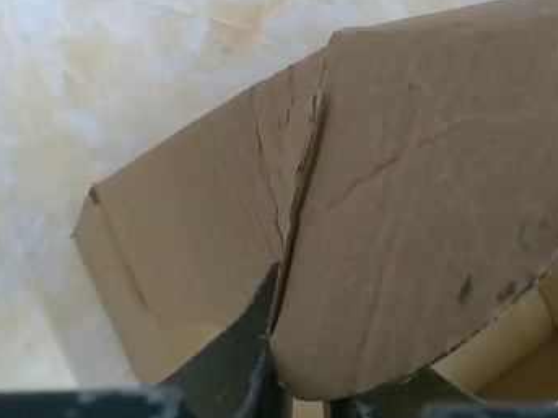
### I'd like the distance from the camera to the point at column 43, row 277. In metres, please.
0.304 metres.

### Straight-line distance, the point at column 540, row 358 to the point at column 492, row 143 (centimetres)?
33.5 centimetres.

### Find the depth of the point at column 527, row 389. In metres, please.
0.348 metres.

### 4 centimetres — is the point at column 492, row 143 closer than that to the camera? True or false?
False.

